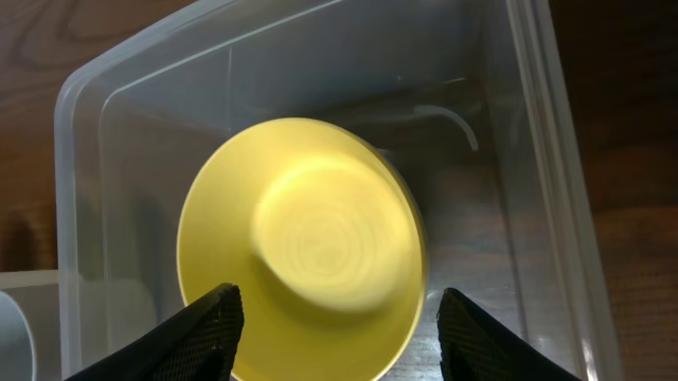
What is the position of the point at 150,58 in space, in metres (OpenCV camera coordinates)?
(-0.072, -0.051, 0.133)

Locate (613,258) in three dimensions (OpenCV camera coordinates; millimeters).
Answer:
(120, 30, 147)

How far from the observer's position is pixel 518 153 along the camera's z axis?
16.3 cm

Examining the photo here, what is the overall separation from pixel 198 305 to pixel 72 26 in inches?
14.17

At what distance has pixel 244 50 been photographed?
13.8 centimetres

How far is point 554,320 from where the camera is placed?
6.11 inches

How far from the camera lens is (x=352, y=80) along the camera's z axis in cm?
18.2

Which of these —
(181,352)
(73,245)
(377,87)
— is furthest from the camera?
(377,87)

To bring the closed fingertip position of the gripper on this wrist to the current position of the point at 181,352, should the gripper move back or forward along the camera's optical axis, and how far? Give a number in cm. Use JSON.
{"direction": "back", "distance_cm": 2.9}

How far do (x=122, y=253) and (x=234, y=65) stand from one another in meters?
0.10

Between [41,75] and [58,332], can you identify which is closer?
[58,332]

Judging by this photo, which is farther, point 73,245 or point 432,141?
point 432,141

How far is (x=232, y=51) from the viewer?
0.14m

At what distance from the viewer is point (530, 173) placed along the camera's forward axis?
0.16m

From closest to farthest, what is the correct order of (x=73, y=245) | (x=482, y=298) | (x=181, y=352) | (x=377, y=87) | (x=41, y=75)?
(x=181, y=352)
(x=73, y=245)
(x=482, y=298)
(x=377, y=87)
(x=41, y=75)

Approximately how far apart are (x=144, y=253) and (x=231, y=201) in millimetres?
53

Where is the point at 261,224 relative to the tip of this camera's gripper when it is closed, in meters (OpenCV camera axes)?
(-0.038, -0.017, 0.081)

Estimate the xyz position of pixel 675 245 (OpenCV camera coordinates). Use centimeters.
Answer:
(13.8, 2.3, 13.9)

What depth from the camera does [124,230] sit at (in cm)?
16.3

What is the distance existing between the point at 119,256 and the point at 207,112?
83 millimetres

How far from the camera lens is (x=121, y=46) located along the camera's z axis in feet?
0.44

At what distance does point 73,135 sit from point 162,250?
0.07 metres

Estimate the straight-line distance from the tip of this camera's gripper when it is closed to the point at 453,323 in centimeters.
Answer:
3.1

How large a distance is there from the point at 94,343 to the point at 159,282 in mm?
37

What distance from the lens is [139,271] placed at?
16.8 cm

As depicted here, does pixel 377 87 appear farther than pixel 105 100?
Yes

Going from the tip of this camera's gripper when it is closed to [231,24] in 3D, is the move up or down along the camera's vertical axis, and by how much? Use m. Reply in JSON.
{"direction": "up", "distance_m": 0.093}
